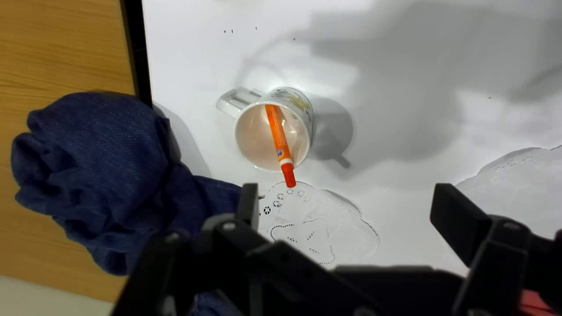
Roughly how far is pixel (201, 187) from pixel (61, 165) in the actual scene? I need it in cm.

21.8 cm

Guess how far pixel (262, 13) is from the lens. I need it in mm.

404 mm

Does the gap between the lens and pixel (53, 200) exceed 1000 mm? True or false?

false

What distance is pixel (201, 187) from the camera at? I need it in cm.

55.3 cm

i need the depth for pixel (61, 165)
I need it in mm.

509 mm

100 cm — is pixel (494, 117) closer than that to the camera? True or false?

true

